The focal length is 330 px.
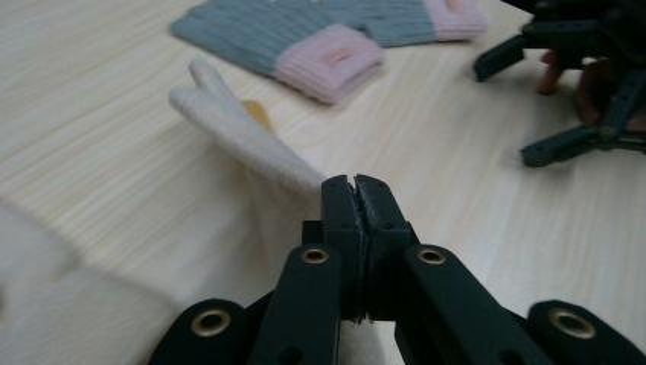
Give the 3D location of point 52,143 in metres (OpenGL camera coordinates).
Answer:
(-0.163, 0.024, -0.197)

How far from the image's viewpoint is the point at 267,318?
0.055 meters

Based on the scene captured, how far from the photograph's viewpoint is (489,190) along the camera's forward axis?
0.225m

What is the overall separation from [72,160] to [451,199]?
23.4cm

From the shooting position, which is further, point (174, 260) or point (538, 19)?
point (538, 19)

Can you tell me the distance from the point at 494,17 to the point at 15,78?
0.427 m

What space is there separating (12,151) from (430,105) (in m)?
0.279

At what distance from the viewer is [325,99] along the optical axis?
23.7 cm

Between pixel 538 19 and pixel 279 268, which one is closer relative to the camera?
pixel 279 268

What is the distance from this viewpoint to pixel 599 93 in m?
0.268

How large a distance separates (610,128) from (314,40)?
0.208 m

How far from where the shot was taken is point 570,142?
0.698ft

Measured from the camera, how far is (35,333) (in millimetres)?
145

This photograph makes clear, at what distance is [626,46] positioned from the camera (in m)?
0.215

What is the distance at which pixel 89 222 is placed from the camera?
0.174 m

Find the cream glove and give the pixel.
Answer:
(244, 137)

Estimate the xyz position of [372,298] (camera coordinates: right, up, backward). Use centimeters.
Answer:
(1.2, -2.9, -8.3)

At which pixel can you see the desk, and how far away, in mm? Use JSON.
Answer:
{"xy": [115, 152], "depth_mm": 200}
